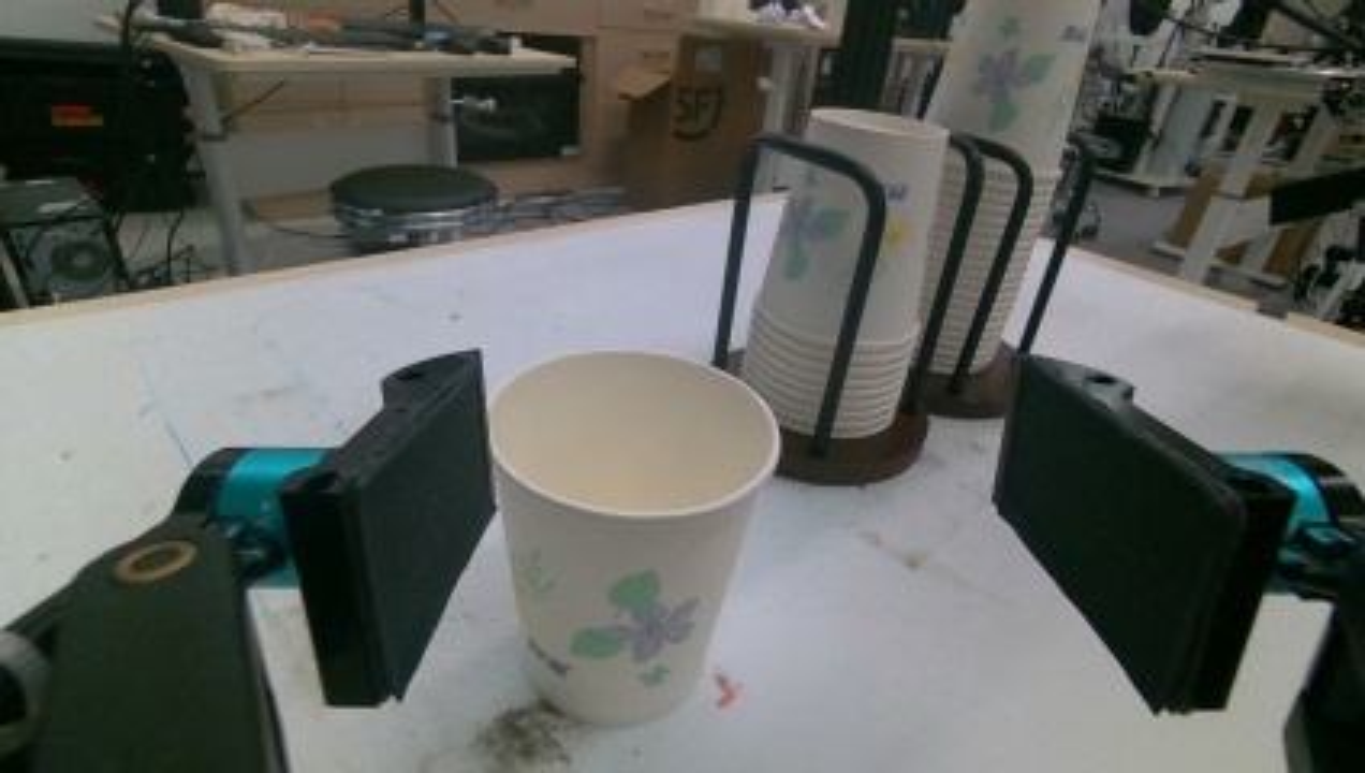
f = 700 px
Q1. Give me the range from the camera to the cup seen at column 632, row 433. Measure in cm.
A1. Estimated at 20.1 centimeters.

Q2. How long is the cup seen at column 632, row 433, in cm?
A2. Estimated 9.9 centimeters.

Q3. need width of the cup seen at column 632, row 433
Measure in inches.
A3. About 2.1 inches.

